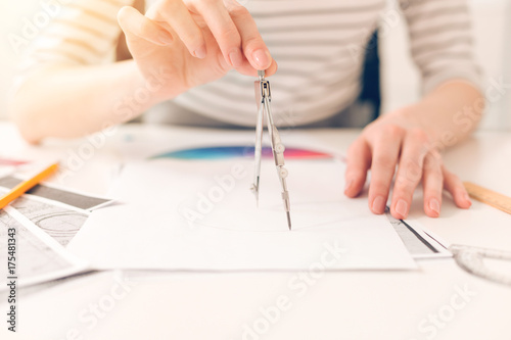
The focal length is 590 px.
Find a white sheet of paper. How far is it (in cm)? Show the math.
Position in the image: (233, 221)
Edge pixels: (89, 217), (389, 224)
Apparent size = sqrt((389 - 89)**2 + (224 - 217)**2) = 300 px
Actual size ~ 28.0 cm
Distance from the camera = focal length * actual size / apparent size = 590 * 28.0 / 300 = 55.1 cm
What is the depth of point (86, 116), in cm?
81.9
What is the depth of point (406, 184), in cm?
59.0
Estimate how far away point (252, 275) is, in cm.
47.0
